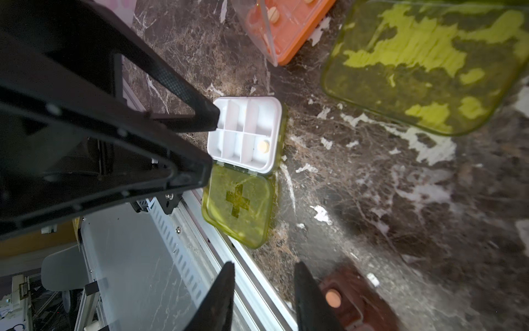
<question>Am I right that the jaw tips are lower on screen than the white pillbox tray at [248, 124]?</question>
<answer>Yes.</answer>
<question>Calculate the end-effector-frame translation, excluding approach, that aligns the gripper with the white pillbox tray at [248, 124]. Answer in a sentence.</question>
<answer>Jog 14 mm to the left and 41 mm up.</answer>
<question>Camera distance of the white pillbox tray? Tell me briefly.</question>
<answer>179 mm.</answer>
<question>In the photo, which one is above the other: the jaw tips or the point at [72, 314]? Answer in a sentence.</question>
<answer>In the photo, the jaw tips are above the point at [72, 314].</answer>
